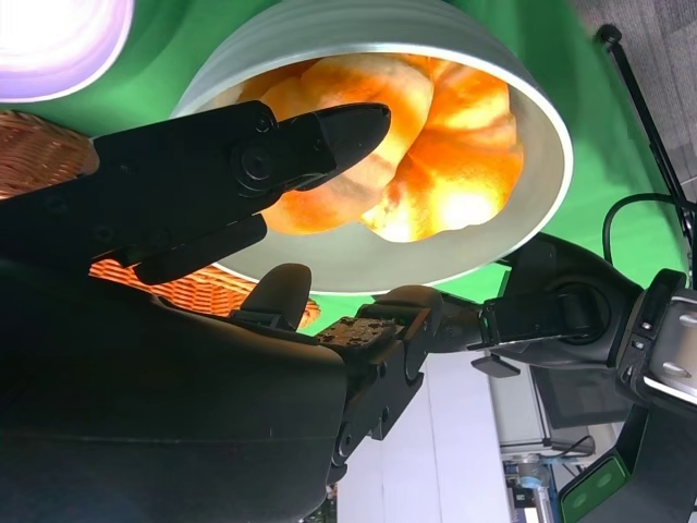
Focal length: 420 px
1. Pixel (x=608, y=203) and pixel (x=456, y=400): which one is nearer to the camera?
pixel (x=608, y=203)
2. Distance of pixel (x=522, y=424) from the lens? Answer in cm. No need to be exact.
215
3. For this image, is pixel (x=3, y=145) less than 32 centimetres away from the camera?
yes
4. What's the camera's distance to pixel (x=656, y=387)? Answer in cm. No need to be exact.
22
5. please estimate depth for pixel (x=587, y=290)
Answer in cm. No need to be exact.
24
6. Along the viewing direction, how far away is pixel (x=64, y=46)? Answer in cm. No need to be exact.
21
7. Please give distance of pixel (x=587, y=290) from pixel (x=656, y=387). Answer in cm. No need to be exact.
6
